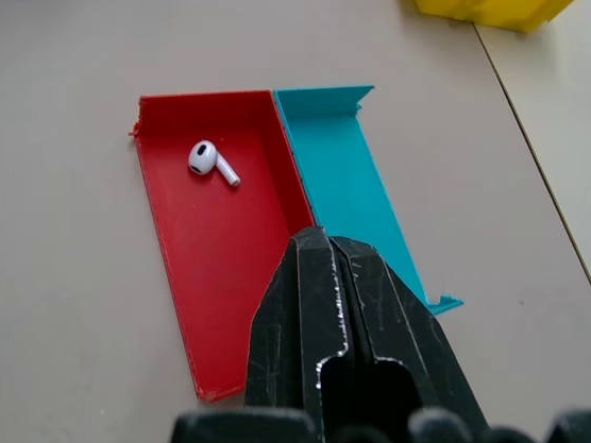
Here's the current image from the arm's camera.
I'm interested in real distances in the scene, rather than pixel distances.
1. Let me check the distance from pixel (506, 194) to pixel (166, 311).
25.9 cm
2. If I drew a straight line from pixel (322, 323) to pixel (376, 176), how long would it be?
22.6 cm
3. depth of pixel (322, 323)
6.2 cm
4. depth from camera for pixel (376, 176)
27.8 cm
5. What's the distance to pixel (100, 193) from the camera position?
21.7 cm
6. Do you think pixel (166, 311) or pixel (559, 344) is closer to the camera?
Pixel (166, 311)
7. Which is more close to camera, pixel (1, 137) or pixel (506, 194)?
Pixel (1, 137)
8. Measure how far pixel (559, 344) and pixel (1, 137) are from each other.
35.9 cm
